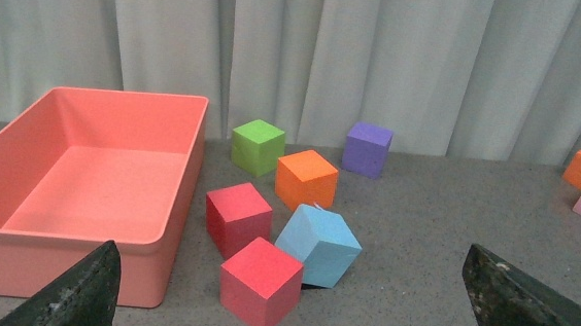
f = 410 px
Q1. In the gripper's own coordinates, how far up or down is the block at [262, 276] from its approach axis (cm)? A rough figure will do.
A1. down by 21

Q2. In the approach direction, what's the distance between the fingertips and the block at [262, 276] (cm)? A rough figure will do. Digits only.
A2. 22

